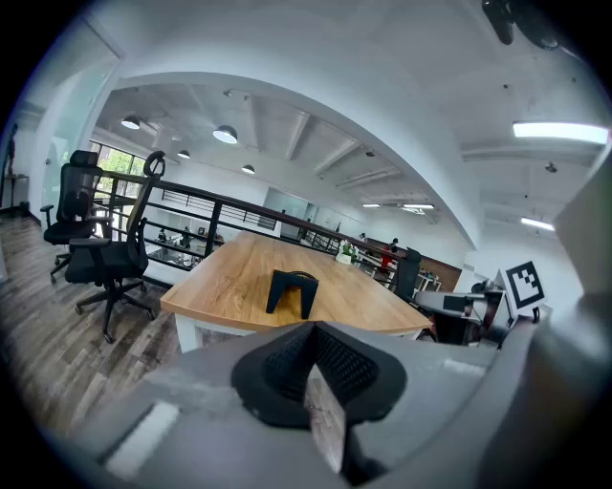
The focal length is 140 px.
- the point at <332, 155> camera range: 14 feet.
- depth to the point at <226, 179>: 16 feet.
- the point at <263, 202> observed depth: 19 feet.
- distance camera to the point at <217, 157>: 15 feet.
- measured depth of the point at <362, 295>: 2 feet.
